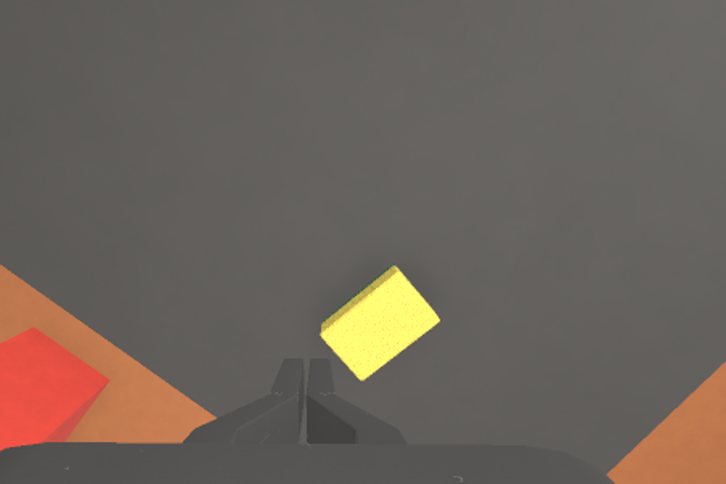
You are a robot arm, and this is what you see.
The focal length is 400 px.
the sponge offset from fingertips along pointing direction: 10.1 inches
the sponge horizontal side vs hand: right
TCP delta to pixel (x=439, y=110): 4.7 inches right; 5.4 inches up; 11.6 inches forward
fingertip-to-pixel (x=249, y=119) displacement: 3.1 inches left; 5.1 inches up; 11.7 inches forward
